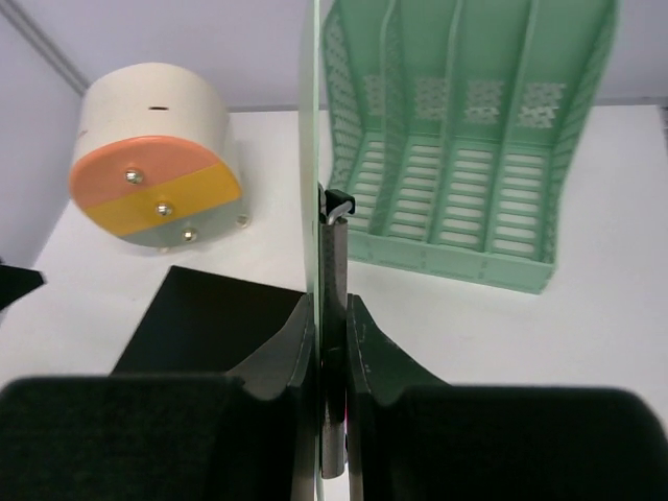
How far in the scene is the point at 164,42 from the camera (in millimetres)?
780

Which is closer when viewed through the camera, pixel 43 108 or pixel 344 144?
pixel 344 144

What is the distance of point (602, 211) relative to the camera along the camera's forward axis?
0.60m

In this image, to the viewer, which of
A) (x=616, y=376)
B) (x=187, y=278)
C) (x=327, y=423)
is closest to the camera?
(x=327, y=423)

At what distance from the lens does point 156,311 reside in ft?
2.23

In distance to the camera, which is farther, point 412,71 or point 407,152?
point 407,152

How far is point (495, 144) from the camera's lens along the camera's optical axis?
682mm

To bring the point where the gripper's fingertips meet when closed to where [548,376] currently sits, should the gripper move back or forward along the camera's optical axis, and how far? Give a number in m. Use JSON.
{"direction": "forward", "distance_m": 0.364}

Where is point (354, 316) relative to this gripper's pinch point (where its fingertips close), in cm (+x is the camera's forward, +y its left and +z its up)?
(-3.3, -0.7, 0.0)

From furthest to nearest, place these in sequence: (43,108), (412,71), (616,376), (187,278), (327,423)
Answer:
(43,108) > (187,278) > (412,71) > (616,376) > (327,423)

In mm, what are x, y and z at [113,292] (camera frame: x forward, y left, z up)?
(721, 396, -66)

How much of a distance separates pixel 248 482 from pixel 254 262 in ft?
2.17

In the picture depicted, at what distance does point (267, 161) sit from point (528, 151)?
0.47m

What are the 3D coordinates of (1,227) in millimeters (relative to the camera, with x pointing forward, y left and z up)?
(787, 651, 56)

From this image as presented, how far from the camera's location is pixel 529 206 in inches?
24.58

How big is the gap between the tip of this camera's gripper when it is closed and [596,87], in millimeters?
460

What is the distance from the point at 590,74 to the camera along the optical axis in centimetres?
48.1

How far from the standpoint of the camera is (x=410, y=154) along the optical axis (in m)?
0.72

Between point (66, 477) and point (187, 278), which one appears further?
point (187, 278)

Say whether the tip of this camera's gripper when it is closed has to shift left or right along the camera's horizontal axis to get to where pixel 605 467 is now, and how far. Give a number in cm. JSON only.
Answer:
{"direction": "right", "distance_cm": 2.1}

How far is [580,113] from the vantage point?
1.617 feet

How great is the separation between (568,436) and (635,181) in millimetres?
742

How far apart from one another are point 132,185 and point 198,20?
36.6 centimetres

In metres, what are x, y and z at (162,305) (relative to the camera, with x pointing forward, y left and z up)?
(0.681, 0.290, -0.083)

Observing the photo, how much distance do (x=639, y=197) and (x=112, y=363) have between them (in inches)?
33.72

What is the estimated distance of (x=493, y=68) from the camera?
56.1 centimetres

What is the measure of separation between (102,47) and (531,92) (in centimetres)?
81.5
